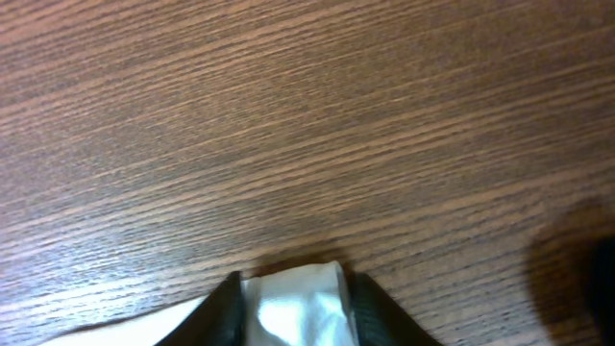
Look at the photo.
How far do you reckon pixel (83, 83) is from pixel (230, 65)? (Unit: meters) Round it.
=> 0.06
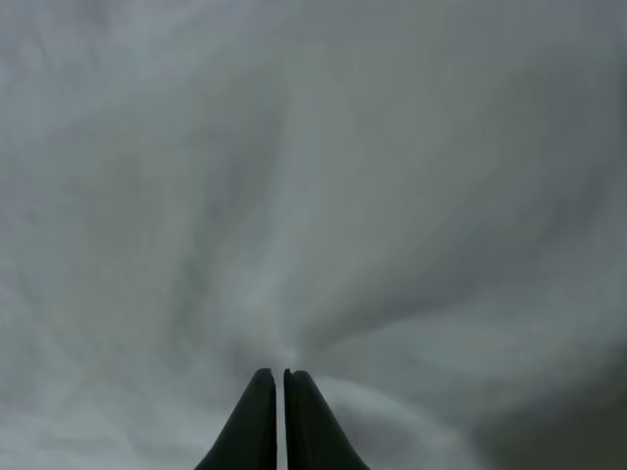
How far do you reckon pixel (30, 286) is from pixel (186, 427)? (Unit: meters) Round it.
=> 0.06
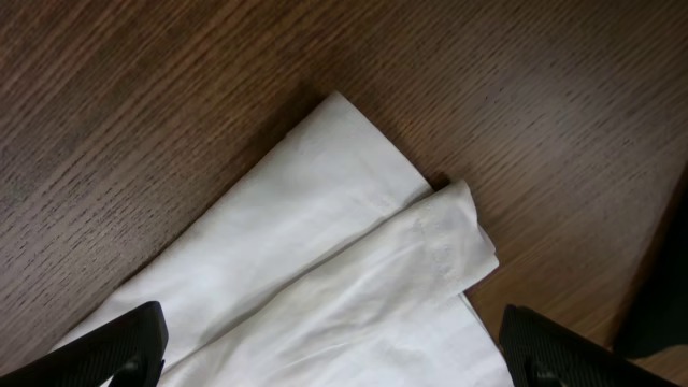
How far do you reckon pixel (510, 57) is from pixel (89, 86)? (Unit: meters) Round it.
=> 0.16
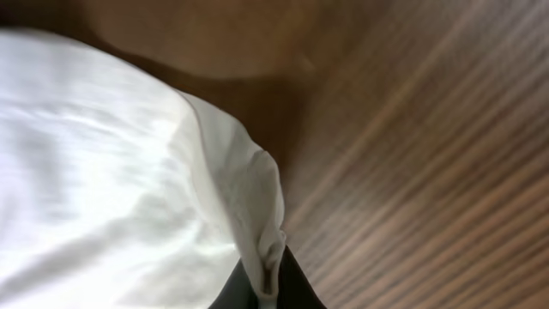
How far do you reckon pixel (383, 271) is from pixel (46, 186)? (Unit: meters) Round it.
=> 0.14
